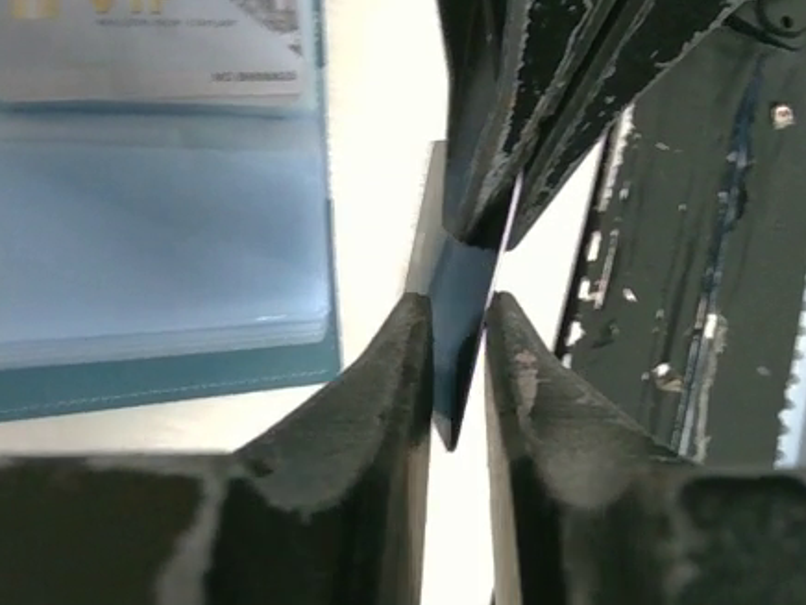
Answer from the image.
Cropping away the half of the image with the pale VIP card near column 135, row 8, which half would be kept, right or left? right
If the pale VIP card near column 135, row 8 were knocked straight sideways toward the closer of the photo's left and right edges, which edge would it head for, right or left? left
